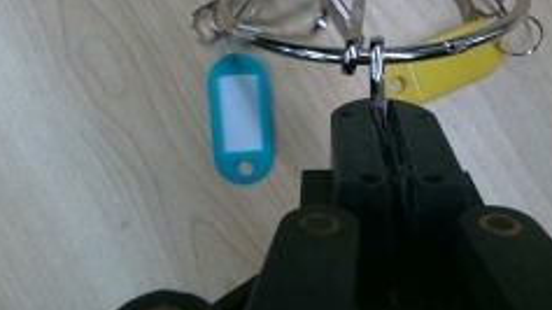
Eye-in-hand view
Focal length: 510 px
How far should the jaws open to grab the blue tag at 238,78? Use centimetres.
It's about 2.0 cm across.
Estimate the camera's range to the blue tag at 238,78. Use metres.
I'd estimate 0.177 m.
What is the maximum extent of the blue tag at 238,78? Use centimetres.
4.6 cm, roughly.
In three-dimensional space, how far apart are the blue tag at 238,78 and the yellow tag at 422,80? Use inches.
2.6 in or so.
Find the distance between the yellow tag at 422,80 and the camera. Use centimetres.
18.3 cm from the camera.
